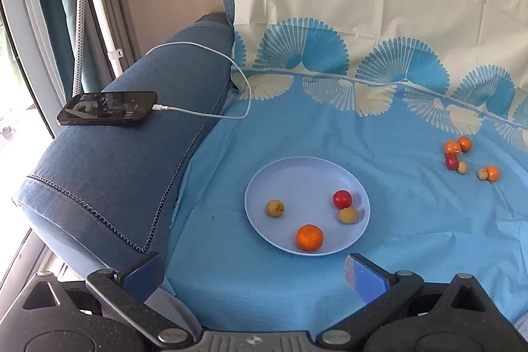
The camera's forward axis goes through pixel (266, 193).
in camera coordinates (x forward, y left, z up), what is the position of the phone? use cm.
[35.4, 21.7, 10.9]
